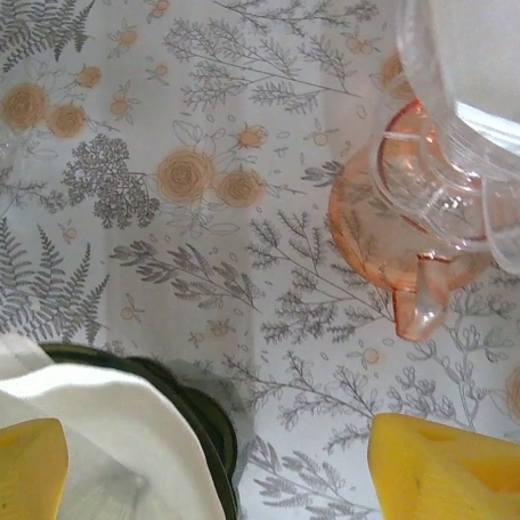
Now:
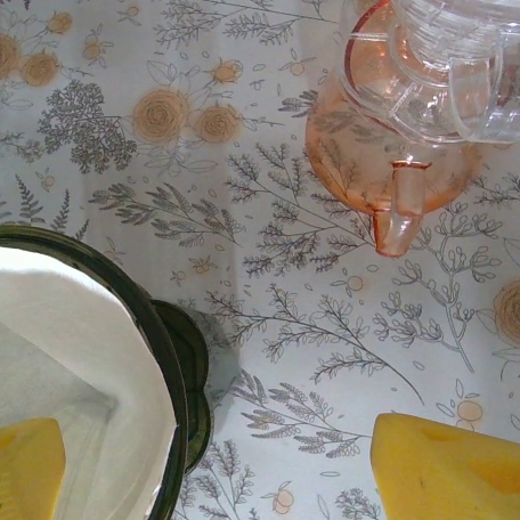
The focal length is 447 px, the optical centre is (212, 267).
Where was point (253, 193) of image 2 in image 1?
[274, 259]
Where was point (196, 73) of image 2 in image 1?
[221, 136]
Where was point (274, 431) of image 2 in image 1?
[286, 500]
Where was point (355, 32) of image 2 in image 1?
[388, 130]
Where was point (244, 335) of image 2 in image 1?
[259, 401]
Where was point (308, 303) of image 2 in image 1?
[324, 373]
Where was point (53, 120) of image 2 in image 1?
[77, 172]
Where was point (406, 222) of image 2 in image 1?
[430, 315]
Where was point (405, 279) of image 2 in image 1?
[420, 355]
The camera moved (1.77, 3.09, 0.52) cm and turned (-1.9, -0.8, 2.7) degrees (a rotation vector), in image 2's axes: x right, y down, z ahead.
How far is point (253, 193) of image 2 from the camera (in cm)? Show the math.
Same point in image 1: (274, 259)
Lens distortion: small
Corrected for the turn = (274, 259) rotated by (1.9, 0.8, -2.7) degrees = (280, 241)
Shift in y = 241 - 193 = 48 px
Pixels from centre = 241 - 267 = -26 px
Depth = (focal length * move down - pixels from centre * move ahead) / shift = (447 * 3.09 - (-26) * 0.52) / 48 = (1381.23 - (-13.52)) / 48 = 1394.75 / 48 = 29.1 cm
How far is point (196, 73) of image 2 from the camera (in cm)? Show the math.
Same point in image 1: (221, 136)
Lens distortion: small
Corrected for the turn = (221, 136) rotated by (1.9, 0.8, -2.7) degrees = (221, 119)
Shift in y = 119 - 73 = 46 px
Pixels from centre = 119 - 267 = -148 px
Depth = (focal length * move down - pixels from centre * move ahead) / shift = (447 * 3.09 - (-148) * 0.52) / 46 = (1381.23 - (-76.96)) / 46 = 1458.19 / 46 = 31.7 cm
